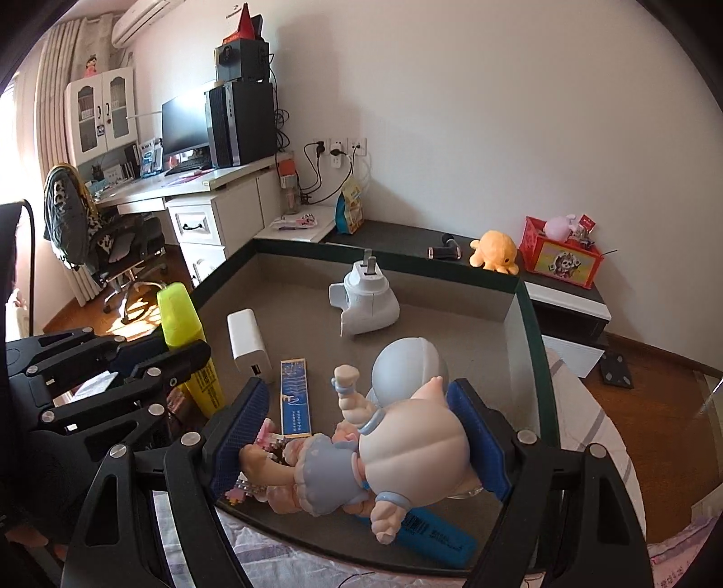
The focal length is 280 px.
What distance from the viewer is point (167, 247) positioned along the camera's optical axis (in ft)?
6.18

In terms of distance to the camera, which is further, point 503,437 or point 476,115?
point 476,115

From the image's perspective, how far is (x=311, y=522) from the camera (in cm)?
12.4

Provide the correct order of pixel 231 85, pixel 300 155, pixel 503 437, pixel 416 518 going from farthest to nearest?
1. pixel 300 155
2. pixel 231 85
3. pixel 416 518
4. pixel 503 437

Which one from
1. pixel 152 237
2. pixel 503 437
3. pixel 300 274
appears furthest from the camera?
pixel 152 237

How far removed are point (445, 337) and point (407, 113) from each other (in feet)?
3.50

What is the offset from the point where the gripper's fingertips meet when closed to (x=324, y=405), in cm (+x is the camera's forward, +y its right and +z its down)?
(6.2, -2.4, 3.2)

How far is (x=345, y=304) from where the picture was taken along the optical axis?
0.866ft

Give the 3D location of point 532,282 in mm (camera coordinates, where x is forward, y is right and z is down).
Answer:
(875, 646, -103)

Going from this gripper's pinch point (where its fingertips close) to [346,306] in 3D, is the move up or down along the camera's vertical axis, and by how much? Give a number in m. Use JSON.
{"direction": "up", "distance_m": 0.039}

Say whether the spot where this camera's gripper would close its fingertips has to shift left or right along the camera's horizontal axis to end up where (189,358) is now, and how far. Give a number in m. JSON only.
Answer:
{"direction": "left", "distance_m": 0.092}

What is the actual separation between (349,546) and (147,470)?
0.12m

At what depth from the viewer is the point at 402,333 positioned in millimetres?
246

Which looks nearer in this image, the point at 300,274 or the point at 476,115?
the point at 300,274

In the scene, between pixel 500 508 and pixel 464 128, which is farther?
pixel 464 128

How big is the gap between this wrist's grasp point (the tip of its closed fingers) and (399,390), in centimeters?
2.4

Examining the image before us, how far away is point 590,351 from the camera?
806mm

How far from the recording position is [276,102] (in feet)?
3.30

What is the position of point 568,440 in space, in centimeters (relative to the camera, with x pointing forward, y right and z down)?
(15.2, 16.5, 10.1)

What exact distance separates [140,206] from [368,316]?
53.03 inches

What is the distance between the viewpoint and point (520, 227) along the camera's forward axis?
1.03 metres

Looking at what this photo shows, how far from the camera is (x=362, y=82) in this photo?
87.7 cm

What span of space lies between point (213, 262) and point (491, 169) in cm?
119.0

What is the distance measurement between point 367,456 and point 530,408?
13.5 cm

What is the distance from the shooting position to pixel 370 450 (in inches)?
3.03

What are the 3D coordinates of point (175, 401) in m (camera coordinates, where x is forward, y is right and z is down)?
(0.155, -0.124, 0.063)

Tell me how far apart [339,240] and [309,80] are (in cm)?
77.7
